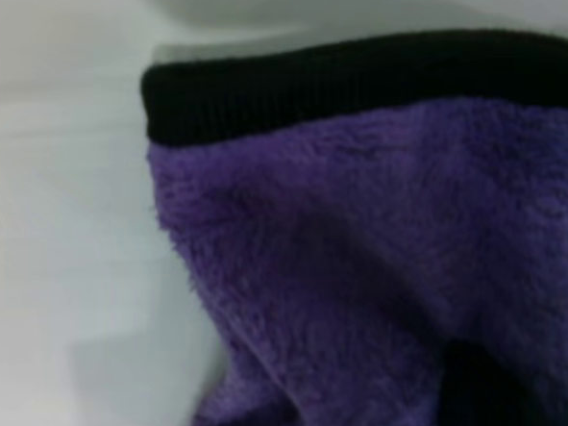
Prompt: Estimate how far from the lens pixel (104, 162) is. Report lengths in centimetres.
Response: The distance between the lens and pixel (104, 162) is 11.3 cm.

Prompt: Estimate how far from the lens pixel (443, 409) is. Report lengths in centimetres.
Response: The distance between the lens and pixel (443, 409) is 12.4 cm.

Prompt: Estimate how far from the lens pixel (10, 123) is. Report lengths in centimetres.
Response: The distance between the lens and pixel (10, 123) is 10.7 cm.

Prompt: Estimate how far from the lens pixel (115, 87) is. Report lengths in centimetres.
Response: The distance between the lens and pixel (115, 87) is 10.8 cm.

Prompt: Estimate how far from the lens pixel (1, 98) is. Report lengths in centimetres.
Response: The distance between the lens and pixel (1, 98) is 10.5 cm.

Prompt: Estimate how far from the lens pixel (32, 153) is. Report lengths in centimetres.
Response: The distance between the lens and pixel (32, 153) is 11.0 cm.

